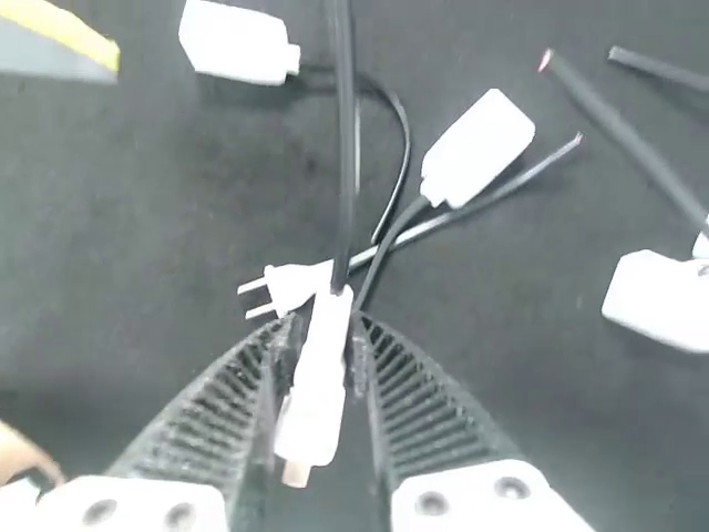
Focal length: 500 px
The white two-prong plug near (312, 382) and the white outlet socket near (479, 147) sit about 6.4 in from each other.
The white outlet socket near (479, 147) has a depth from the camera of 9.4 in.
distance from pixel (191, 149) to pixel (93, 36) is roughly 3.9 in
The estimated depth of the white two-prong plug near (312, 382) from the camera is 4.7 in.
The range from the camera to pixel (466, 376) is 9.6 in.
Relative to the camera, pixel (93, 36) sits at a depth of 6.3 in.
